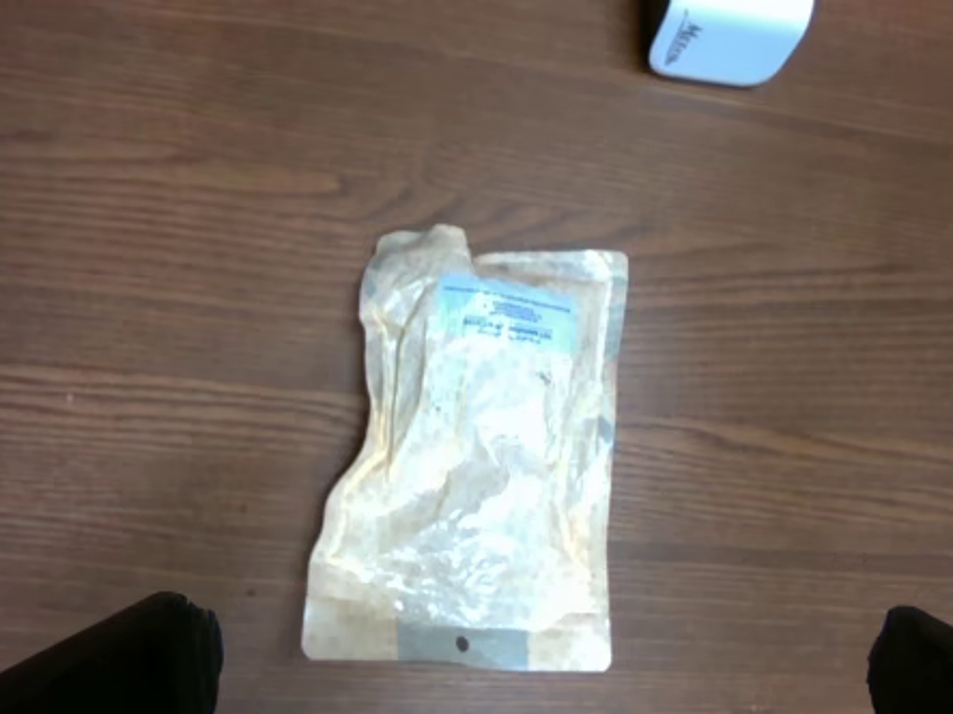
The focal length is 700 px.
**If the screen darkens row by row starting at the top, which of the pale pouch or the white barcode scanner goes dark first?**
the white barcode scanner

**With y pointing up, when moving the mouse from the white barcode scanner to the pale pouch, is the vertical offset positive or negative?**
negative

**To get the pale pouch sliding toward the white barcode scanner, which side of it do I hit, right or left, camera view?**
left

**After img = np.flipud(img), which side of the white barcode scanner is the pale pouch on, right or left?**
left

